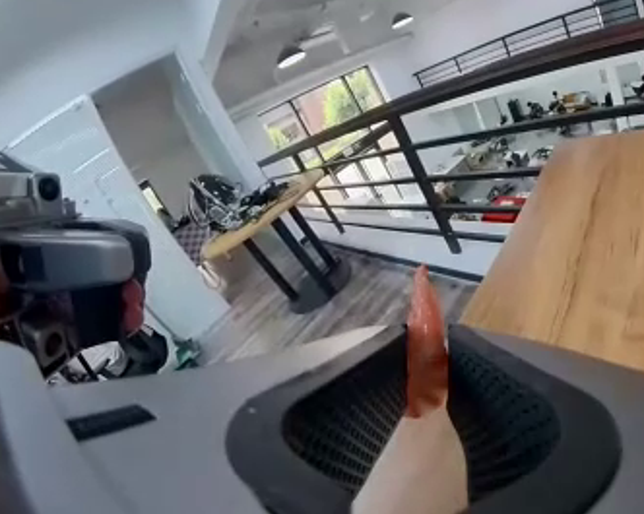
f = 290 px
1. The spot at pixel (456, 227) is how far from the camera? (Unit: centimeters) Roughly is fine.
138
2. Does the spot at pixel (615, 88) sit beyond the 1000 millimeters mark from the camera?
yes
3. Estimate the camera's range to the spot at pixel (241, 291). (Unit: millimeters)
3059
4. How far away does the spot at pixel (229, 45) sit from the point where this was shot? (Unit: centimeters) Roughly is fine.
422
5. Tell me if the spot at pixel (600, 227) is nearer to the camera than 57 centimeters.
yes
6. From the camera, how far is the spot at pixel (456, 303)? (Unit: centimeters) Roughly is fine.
130
